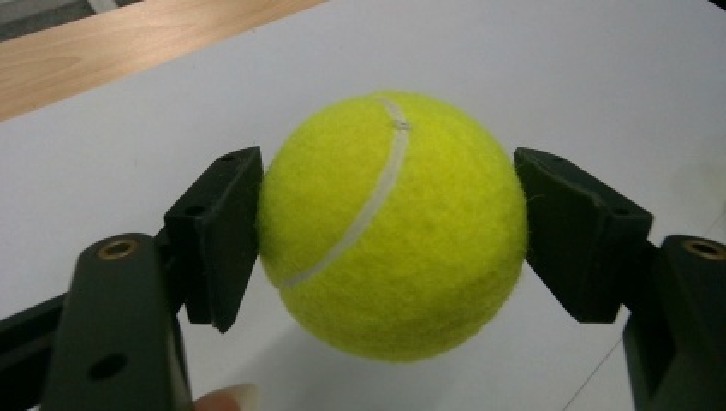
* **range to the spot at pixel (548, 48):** 29.9 cm
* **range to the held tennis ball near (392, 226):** 6.2 cm
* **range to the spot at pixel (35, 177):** 19.8 cm
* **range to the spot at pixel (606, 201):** 7.5 cm
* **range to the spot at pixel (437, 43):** 28.6 cm
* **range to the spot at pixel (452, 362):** 17.5 cm
